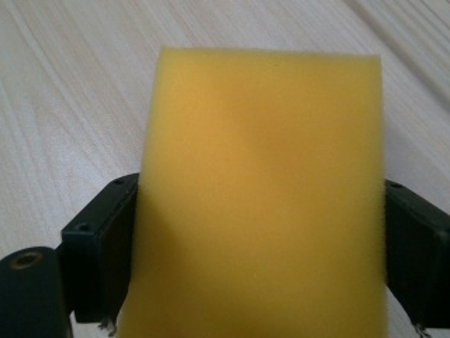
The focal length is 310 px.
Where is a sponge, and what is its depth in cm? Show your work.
Pixel: (262, 175)
Endpoints: (139, 192), (383, 192)
Apparent size = 383 - 139 = 244 px
Actual size ≈ 6.7 cm
Distance = focal length · actual size / apparent size = 310 · 6.7 / 244 = 8.5 cm
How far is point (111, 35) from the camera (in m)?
0.155
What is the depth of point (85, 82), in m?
0.150
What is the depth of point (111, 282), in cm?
7.1
